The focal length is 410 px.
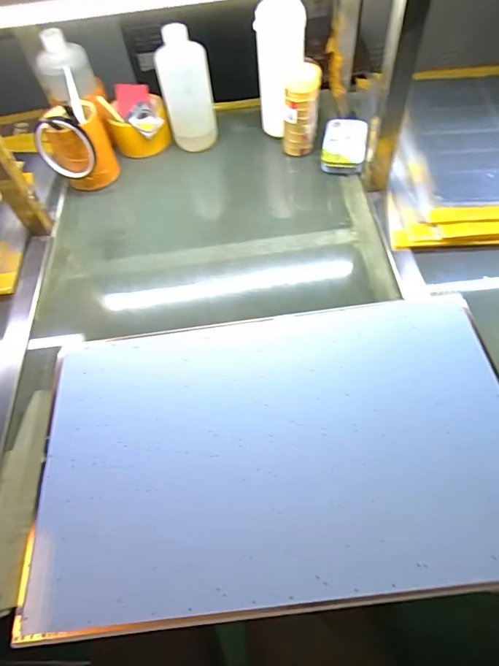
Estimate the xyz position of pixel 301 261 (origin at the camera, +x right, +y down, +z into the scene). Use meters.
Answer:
(0.070, -0.096, 0.548)

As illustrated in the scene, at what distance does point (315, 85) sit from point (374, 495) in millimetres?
535

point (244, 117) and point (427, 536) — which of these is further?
point (244, 117)

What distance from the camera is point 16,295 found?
544 mm

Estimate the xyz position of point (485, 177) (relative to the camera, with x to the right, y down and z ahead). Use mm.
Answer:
(342, -224, 594)

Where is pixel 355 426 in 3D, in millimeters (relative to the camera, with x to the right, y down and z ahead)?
(110, 97, 424)

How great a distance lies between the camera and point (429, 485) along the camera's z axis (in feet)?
1.282

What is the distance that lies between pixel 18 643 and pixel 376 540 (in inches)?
12.53

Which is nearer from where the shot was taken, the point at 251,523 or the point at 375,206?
the point at 251,523

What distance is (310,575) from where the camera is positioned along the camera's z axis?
1.180 feet

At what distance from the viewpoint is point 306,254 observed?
1.820 feet

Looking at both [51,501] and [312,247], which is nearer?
[51,501]

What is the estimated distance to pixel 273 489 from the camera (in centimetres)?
40.2

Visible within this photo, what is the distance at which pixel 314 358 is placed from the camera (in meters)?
0.468

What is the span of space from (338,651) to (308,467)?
20.6 centimetres

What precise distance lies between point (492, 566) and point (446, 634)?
0.416 meters

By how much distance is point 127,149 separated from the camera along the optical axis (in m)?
0.665

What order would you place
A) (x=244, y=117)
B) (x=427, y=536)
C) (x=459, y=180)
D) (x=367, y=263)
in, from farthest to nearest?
(x=244, y=117) > (x=459, y=180) > (x=367, y=263) > (x=427, y=536)

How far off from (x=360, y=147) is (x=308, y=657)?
0.663 metres

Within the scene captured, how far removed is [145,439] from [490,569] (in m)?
0.339

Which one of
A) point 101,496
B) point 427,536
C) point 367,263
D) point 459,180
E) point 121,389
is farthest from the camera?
point 459,180

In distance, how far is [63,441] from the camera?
43.9 cm

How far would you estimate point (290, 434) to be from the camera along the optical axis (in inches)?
16.67
